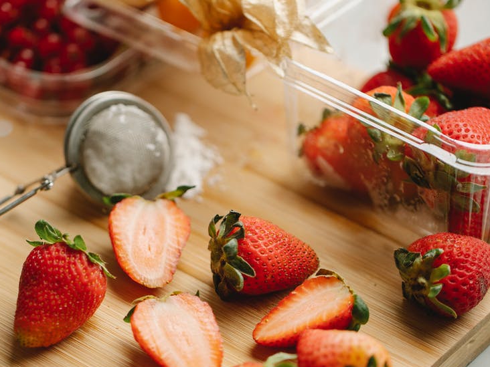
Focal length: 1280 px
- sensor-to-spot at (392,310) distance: 0.463 metres
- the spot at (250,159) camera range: 0.543 metres
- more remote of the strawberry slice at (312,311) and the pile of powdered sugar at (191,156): The pile of powdered sugar
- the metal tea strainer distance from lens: 0.501 metres
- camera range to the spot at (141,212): 0.478 metres
